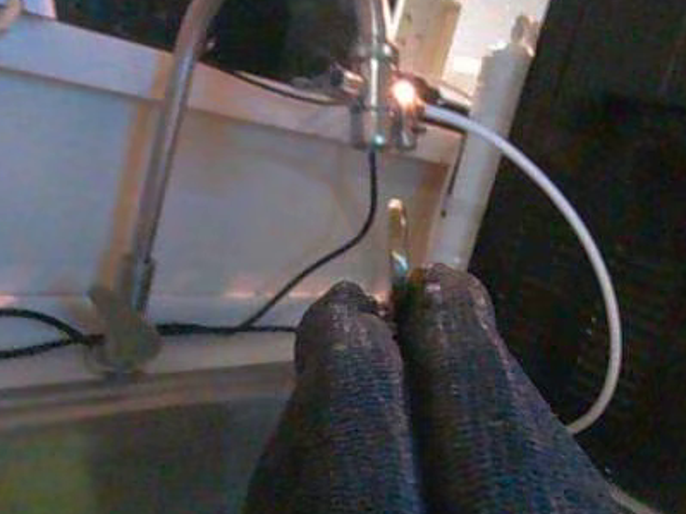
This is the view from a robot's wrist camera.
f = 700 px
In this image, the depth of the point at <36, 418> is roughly 44 centimetres.
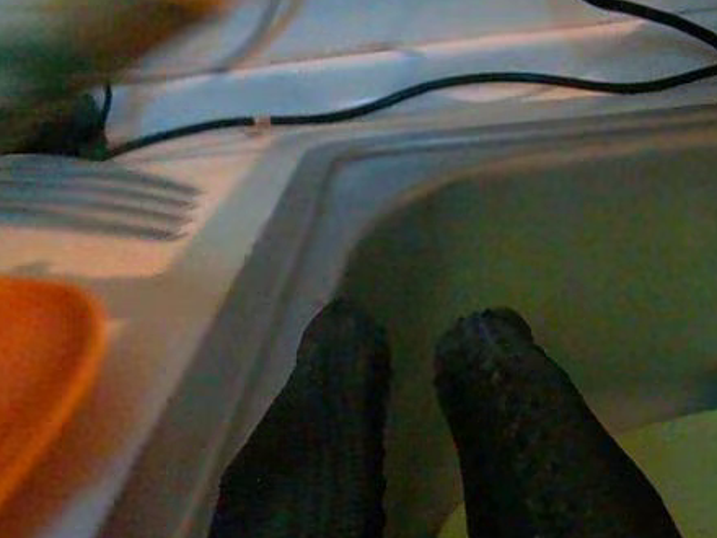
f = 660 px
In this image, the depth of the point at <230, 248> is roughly 26 centimetres.
